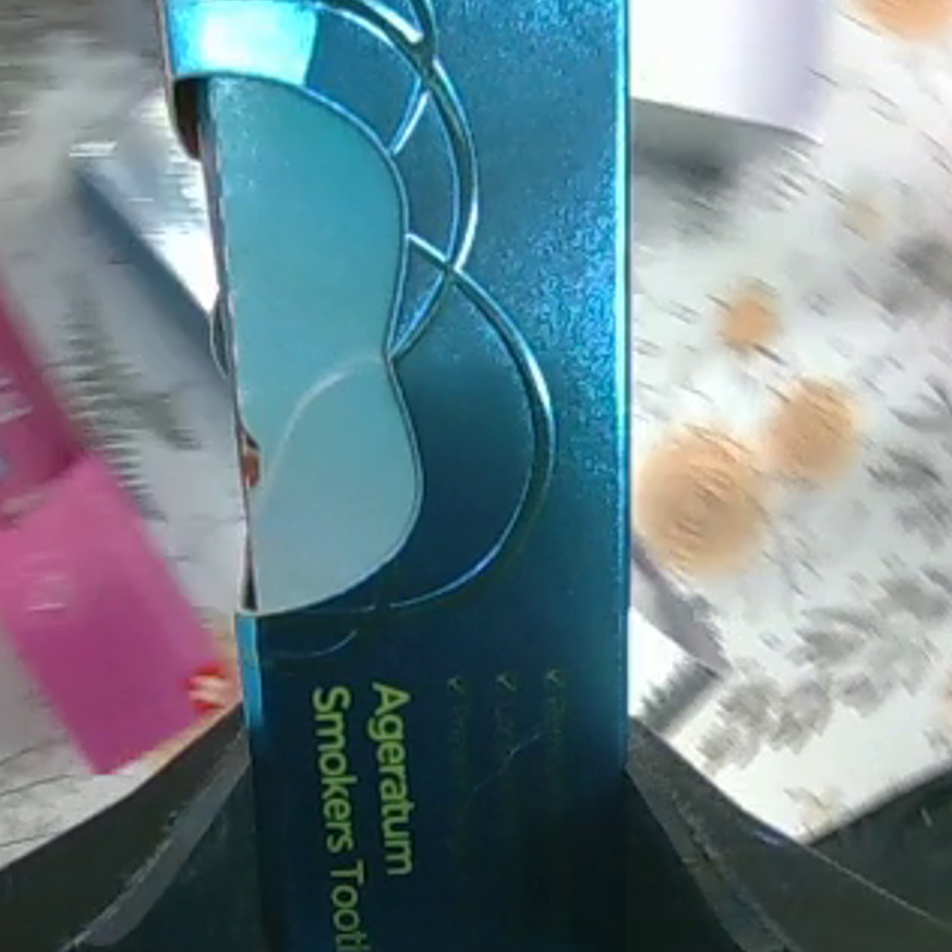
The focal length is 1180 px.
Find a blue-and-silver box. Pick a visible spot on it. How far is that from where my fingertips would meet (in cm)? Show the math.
Where the fingertips would meet: pixel (443, 736), depth ≈ 14.9 cm
Blue-and-silver box: pixel (394, 34), depth ≈ 9.9 cm
Forward = object depth - fingertip depth = 9.9 - 14.9 = -5.0 cm
Right of the fingertips ≈ -0.4 cm
Down from the fingertips ≈ -6.5 cm
Total distance = √(forward² + right² + down²) = √((-5.0)² + (-0.4)² + (-6.5)²) = 8.2 cm
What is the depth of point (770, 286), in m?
0.333
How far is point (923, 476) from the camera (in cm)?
35.6
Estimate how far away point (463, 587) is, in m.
0.114
